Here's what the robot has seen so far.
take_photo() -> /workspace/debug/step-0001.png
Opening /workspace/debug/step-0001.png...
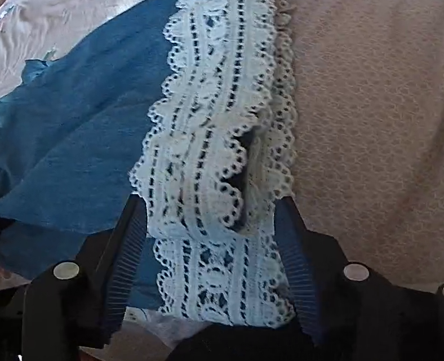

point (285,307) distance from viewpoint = 14 centimeters
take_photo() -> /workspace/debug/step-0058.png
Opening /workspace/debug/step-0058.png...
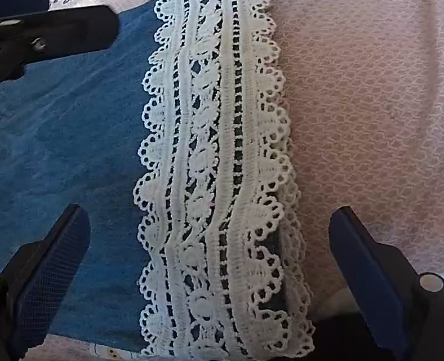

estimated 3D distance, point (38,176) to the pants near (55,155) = 2 centimeters
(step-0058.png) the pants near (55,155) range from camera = 18 centimeters
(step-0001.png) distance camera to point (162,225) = 16 centimeters
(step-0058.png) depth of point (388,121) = 13 centimeters
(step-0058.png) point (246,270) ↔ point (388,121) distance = 8 centimeters
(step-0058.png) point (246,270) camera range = 11 centimeters
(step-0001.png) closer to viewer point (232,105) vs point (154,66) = point (232,105)
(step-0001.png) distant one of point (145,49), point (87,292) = point (145,49)
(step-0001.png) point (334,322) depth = 7 centimeters
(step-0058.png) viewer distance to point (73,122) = 19 centimeters
